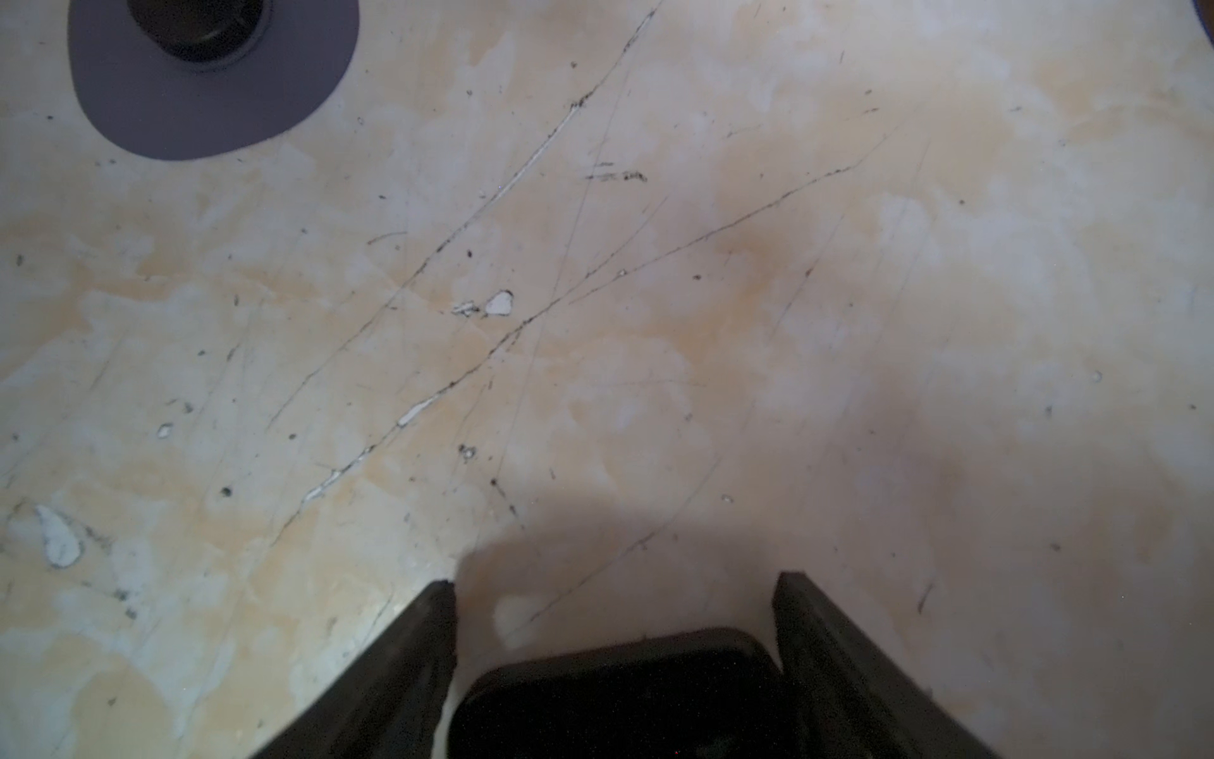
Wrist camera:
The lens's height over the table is 10.5 cm.
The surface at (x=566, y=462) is 0.0 cm above the table.
